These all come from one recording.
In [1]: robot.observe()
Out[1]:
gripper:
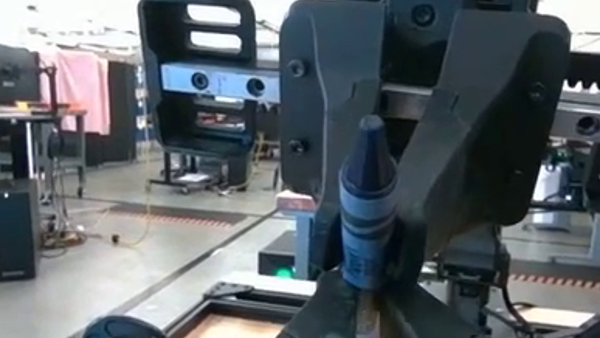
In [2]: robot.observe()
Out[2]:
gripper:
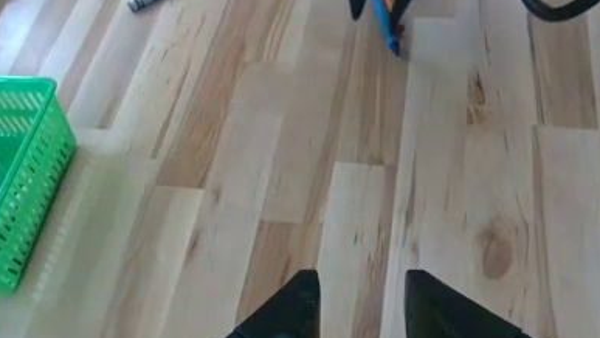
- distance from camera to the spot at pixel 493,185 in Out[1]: 0.14 m
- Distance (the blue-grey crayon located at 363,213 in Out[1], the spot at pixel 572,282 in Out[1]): 3.77 m
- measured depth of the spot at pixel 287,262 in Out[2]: 0.32 m
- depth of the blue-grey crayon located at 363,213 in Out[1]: 0.08 m
